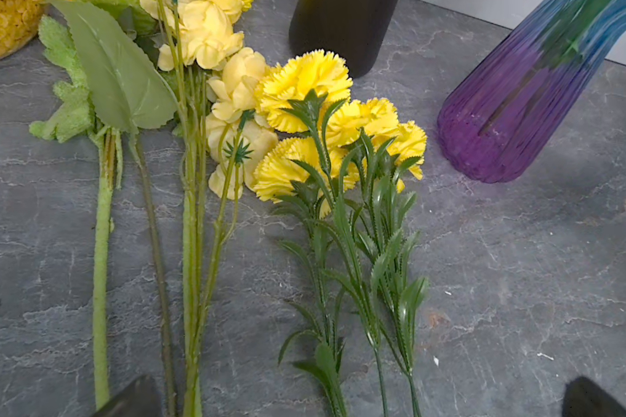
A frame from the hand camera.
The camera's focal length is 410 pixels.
**What's the along-axis gap between the gripper tips and the vase at pixel (500, 117)? Reply in plain English.**
Close to 28.6 cm.

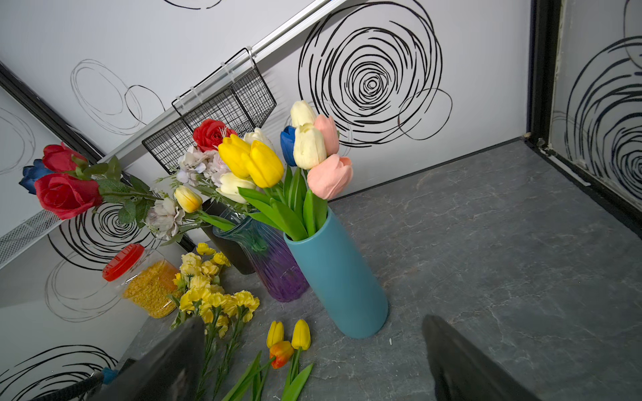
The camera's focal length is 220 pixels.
**What's the along-axis gap between the gripper tips and the cream tulip at pixel (228, 189)? Reply in plain English.**
Close to 17.2 cm.

